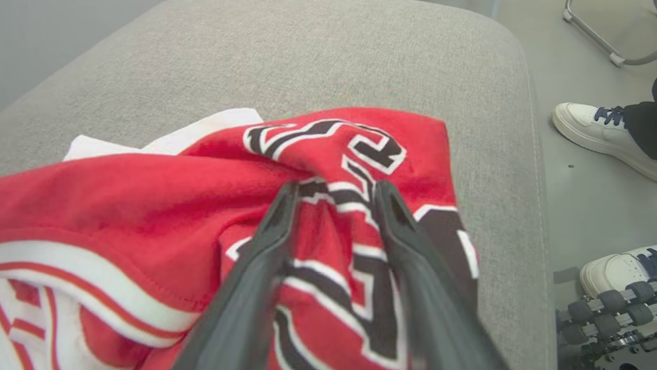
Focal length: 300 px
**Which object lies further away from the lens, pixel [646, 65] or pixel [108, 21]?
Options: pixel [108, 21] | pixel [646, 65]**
pixel [646, 65]

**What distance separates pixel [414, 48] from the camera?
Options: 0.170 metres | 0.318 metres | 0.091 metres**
0.318 metres

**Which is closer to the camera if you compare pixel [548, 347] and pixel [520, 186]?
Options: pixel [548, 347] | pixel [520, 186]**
pixel [548, 347]

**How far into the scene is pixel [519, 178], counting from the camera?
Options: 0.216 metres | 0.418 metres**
0.216 metres

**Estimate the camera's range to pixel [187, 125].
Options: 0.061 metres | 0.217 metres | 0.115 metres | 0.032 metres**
0.217 metres

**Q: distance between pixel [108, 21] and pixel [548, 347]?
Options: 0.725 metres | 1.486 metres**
0.725 metres

